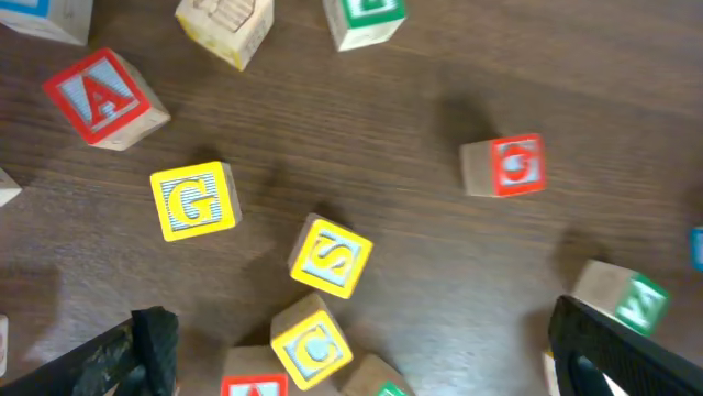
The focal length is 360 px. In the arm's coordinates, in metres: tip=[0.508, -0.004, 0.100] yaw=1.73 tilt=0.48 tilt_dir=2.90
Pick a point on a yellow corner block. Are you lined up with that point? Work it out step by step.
Yellow corner block: at (333, 251)
Spot straight below the gripper: (319, 267)
Error right in the picture ~ 0.006 m
Error up in the picture ~ 0.008 m
Picture right, in the arm's axes = (cos(yaw), sin(yaw)) = (cos(1.73), sin(1.73)) = (-0.159, 0.987)
Picture up, in the arm's axes = (-sin(yaw), cos(yaw)) = (-0.987, -0.159)
Move = error right * picture right + error up * picture up = 0.006 * (-0.159, 0.987) + 0.008 * (-0.987, -0.159) = (-0.009, 0.005) m
Goal = tip + move = (0.508, -0.004) + (-0.009, 0.005) = (0.499, 0.001) m
Distance to move = sqrt((-0.009)**2 + 0.005**2) = 0.010 m
Lined up (within 0.02 m)? 0.010 < 0.02, so yes
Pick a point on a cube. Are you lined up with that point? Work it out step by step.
Cube: at (193, 188)
Spot straight below the gripper: (319, 267)
Error right in the picture ~ -0.056 m
Error up in the picture ~ 0.037 m
Picture right, in the arm's axes = (cos(yaw), sin(yaw)) = (cos(1.73), sin(1.73)) = (-0.159, 0.987)
Picture up, in the arm's axes = (-sin(yaw), cos(yaw)) = (-0.987, -0.159)
Move = error right * picture right + error up * picture up = -0.056 * (-0.159, 0.987) + 0.037 * (-0.987, -0.159) = (-0.028, -0.061) m
Goal = tip + move = (0.508, -0.004) + (-0.028, -0.061) = (0.480, -0.065) m
Distance to move = sqrt((-0.028)**2 + (-0.061)**2) = 0.067 m
Lined up (within 0.02 m)? 0.067 >= 0.02, so no
